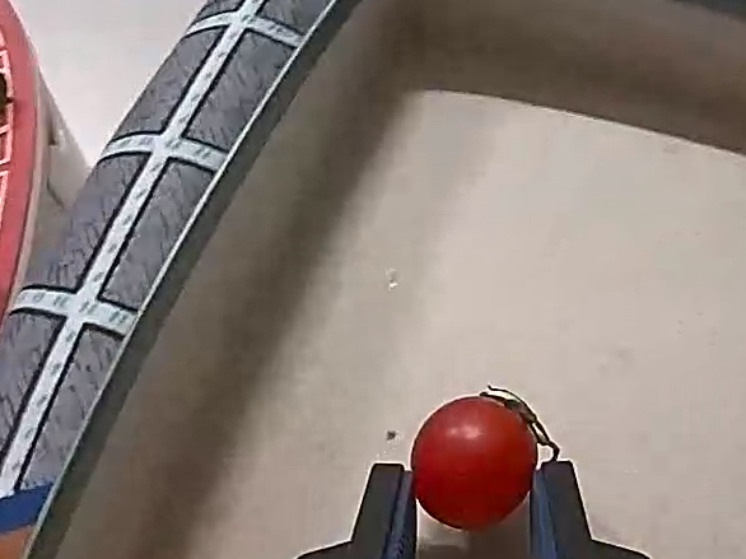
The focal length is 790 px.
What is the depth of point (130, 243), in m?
0.15
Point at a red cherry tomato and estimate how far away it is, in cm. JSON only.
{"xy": [474, 462], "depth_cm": 11.8}
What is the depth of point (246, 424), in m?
0.14
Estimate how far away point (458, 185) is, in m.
0.17
